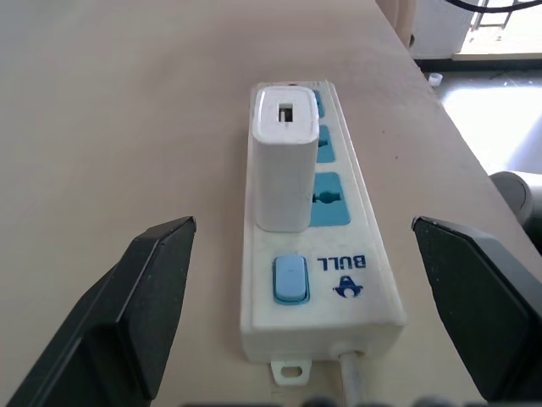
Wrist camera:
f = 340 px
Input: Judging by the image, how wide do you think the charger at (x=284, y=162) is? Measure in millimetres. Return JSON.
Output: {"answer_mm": 21}
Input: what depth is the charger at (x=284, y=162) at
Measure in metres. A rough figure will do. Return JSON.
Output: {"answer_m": 0.11}
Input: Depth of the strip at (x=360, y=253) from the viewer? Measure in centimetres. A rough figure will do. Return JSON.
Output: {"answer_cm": 13}
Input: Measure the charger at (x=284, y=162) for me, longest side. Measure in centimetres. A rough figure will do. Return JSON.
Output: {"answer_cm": 6}
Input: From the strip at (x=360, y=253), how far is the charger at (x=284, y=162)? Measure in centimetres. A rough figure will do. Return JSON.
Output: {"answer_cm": 5}
